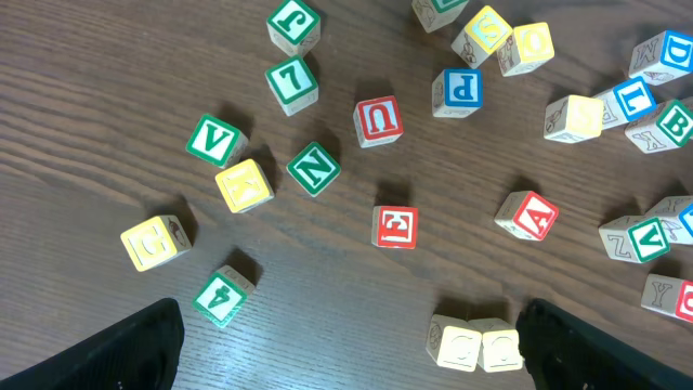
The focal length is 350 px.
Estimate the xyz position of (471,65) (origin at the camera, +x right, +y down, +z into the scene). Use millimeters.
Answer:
(105, -112, 302)

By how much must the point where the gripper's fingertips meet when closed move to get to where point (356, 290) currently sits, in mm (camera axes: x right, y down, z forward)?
(7, 43, 189)

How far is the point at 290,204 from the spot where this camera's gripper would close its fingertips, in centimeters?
19.5

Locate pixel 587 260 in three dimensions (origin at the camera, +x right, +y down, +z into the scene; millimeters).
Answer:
(207, 56, 303)

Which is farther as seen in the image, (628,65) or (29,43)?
(628,65)

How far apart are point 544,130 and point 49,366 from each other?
1.120 feet

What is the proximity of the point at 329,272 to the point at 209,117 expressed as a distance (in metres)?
0.148

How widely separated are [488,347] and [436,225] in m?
0.099

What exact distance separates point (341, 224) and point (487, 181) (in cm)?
12.9

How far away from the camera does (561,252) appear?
11.84 inches

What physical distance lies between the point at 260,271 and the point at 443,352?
15.2 cm

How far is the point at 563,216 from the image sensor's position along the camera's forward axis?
0.303 m

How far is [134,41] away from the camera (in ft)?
0.917

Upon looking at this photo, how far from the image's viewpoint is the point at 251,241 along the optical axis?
0.916 ft

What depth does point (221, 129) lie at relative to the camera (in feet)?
0.827

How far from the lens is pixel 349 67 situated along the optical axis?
0.293 m

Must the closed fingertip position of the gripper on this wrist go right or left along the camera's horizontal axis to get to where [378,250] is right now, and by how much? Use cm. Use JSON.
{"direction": "right", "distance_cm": 2.5}

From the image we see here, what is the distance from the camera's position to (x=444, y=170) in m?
0.296

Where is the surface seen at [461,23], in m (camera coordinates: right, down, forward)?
(0.098, -0.150, 0.304)

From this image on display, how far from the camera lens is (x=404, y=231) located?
25.9 centimetres

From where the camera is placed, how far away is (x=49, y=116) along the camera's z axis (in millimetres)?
271

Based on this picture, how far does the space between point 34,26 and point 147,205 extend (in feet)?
0.546

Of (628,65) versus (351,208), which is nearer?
(351,208)

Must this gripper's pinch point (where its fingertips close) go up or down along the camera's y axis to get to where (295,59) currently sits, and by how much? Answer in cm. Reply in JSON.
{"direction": "up", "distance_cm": 13.4}
